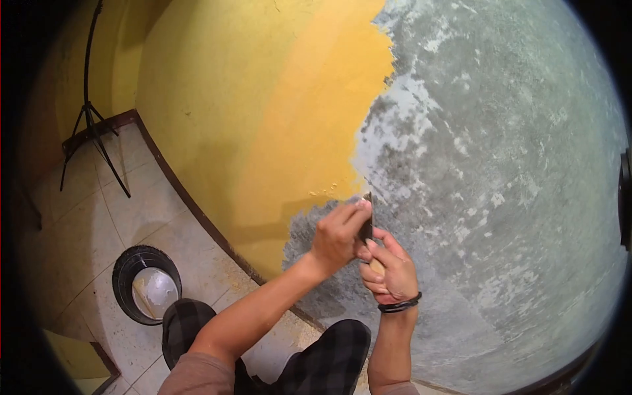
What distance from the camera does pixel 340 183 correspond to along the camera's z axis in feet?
1.254

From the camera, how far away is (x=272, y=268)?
0.626 meters

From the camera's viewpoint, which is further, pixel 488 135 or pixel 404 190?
pixel 404 190

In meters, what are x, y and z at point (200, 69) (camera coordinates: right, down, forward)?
(-0.362, -0.378, 0.421)

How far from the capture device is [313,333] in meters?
0.731

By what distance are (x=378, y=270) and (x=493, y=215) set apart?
0.228 meters

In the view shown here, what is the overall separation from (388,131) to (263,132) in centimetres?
26.7

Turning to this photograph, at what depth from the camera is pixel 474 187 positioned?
0.263m

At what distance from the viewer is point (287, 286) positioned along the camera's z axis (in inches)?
11.80

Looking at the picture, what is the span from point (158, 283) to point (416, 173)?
30.40 inches

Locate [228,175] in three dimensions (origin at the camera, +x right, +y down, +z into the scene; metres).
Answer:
(-0.278, -0.067, 0.538)

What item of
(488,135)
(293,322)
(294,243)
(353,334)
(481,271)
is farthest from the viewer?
(293,322)

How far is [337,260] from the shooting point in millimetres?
317

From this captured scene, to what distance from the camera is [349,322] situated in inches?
17.13

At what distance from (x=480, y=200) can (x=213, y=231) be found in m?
0.884

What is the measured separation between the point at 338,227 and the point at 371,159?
128mm

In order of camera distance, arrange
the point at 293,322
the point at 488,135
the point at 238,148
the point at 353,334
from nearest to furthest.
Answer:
the point at 488,135, the point at 353,334, the point at 238,148, the point at 293,322

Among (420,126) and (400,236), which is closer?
(420,126)

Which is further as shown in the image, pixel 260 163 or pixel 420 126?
pixel 260 163

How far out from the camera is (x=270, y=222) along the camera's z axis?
0.527 metres

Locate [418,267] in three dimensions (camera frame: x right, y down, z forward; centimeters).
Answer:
(20.1, 14.7, 38.0)

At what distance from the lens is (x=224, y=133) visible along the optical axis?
47.5cm

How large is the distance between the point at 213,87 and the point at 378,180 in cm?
47.7
